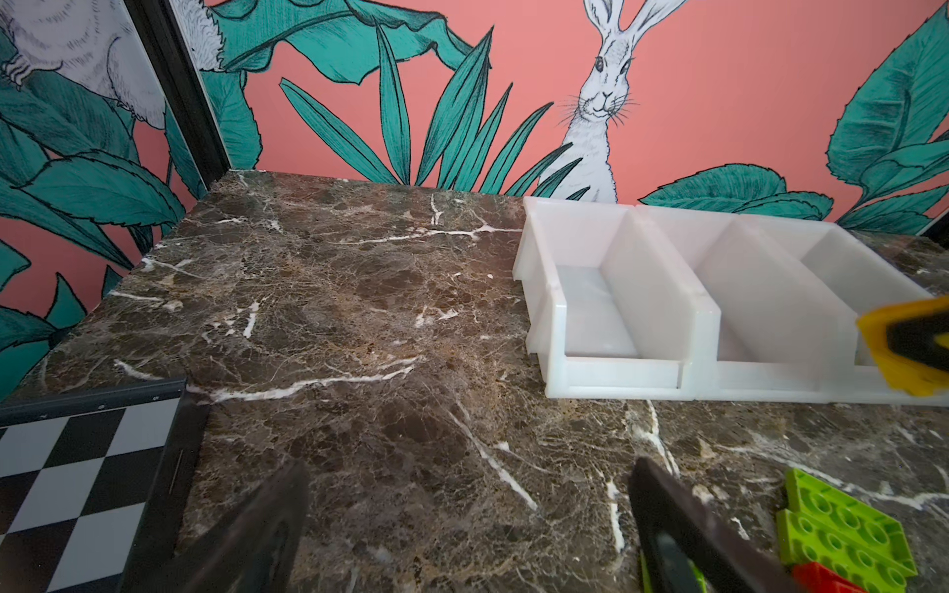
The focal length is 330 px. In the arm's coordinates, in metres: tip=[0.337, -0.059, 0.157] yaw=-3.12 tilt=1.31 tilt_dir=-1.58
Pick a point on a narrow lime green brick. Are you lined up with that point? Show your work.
Narrow lime green brick: at (838, 509)
Spot straight below the gripper: (431, 584)
Offset right in the picture ~ 0.276 m
Offset up in the picture ~ 0.035 m
Picture right, in the arm's axes = (cos(yaw), sin(yaw)) = (cos(-3.12), sin(-3.12)) = (-1.000, -0.022)
Picture up, in the arm's axes = (-sin(yaw), cos(yaw)) = (0.022, -1.000)
Move = offset right * picture right + offset up * picture up = 0.276 * (-1.000, -0.022) + 0.035 * (0.022, -1.000) = (-0.275, -0.041) m
Goal = tip + move = (0.337, -0.059) + (-0.275, -0.041) = (0.062, -0.100) m
Length of the move = sqrt((-0.275)**2 + (-0.041)**2) = 0.278 m
Lined up (within 0.02 m)? 0.278 >= 0.02, so no
